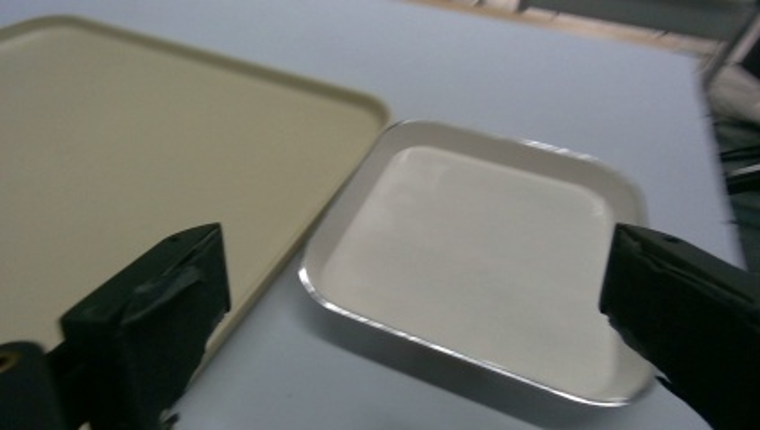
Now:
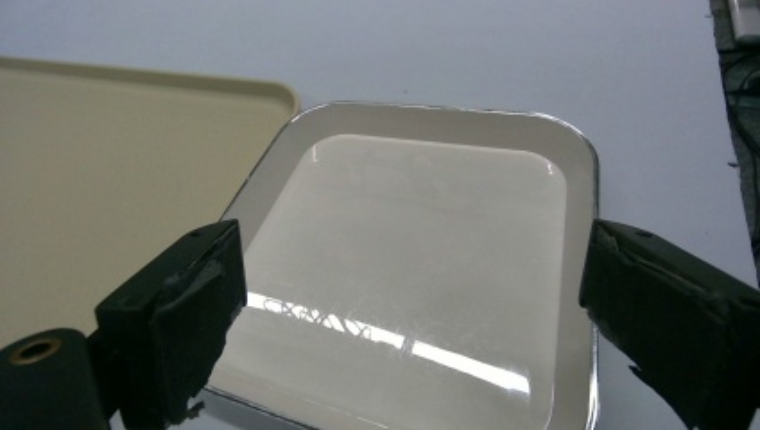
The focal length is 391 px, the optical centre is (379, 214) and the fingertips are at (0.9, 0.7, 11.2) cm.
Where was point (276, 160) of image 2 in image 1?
[374, 161]
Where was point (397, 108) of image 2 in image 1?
[477, 134]
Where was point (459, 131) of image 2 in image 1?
[527, 161]
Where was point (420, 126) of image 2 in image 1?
[495, 152]
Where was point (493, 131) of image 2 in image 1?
[556, 166]
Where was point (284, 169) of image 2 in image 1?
[379, 166]
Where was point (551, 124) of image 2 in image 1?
[604, 168]
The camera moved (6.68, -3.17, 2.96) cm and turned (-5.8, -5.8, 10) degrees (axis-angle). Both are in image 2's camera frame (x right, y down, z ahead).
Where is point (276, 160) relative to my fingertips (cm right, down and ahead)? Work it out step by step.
Same point in image 1: (374, 161)
Lens distortion: small
Without the rotation = (374, 161) rotated by (5.8, 5.8, -10) degrees = (401, 118)
Parallax in x = 401 - 276 = 125 px
Pixels from centre = 401 - 379 = 22 px
Depth = (focal length * move right - pixels from centre * move ahead) / parallax = (391 * 6.68 - 22 * 2.96) / 125 = (2611.88 - 65.12) / 125 = 2546.76 / 125 = 20.4 cm
Right of the camera = (x - centre x) * depth / focal length = (276 - 379) * 20.4 / 391 = -5.4 cm
Down from the camera = (y - centre y) * depth / focal length = (160 - 214) * 20.4 / 391 = -2.8 cm
Offset = (right, down, depth) - fingertips = (-5.4, -2.8, 20.4) - (0.9, 0.7, 11.2) = (-6.3, -3.5, 9.2) cm
Is that point where the fingertips would close? no
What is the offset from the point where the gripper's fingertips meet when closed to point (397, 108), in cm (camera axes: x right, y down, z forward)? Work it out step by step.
Same point in image 1: (477, 134)
Lens distortion: small
Without the rotation = (477, 134) rotated by (5.8, 5.8, -10) degrees = (504, 68)
Parallax in x = 504 - 397 = 107 px
Pixels from centre = 504 - 379 = 125 px
Depth = (focal length * move right - pixels from centre * move ahead) / parallax = (391 * 6.68 - 125 * 2.96) / 107 = (2611.88 - 370) / 107 = 2241.88 / 107 = 21.0 cm
Right of the camera = (x - centre x) * depth / focal length = (397 - 379) * 21.0 / 391 = 1.0 cm
Down from the camera = (y - centre y) * depth / focal length = (108 - 214) * 21.0 / 391 = -5.7 cm
Offset = (right, down, depth) - fingertips = (1.0, -5.7, 21.0) - (0.9, 0.7, 11.2) = (0.1, -6.4, 9.8) cm
Is that point where the fingertips would close? no
